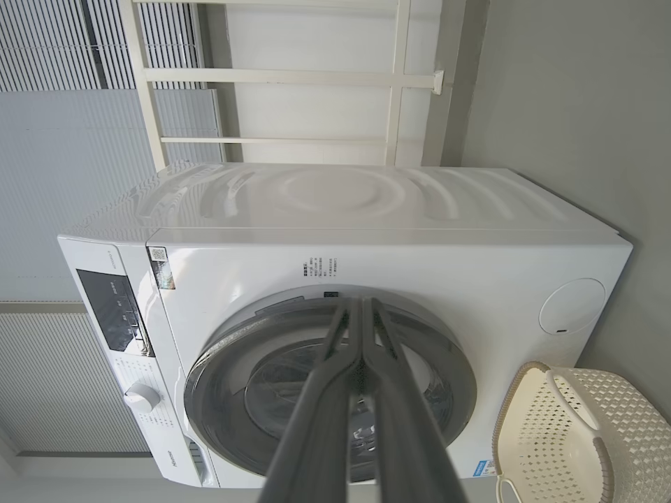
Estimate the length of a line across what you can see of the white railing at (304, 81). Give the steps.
Actual span ≈ 93.0 cm
Opposite edges: (136, 85), (442, 78)
Apparent span = √((442 − 136)² + (85 − 78)²) = 306 px
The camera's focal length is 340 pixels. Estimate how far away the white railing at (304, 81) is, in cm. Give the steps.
Distance from the camera = focal length × actual span ÷ apparent span = 340 × 93.0 ÷ 306 = 103.3 cm
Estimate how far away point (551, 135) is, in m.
0.70
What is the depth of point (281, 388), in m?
0.57
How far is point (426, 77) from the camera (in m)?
1.08
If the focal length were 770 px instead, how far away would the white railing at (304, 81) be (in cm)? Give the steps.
Distance from the camera = focal length × actual span ÷ apparent span = 770 × 93.0 ÷ 306 = 234.0 cm
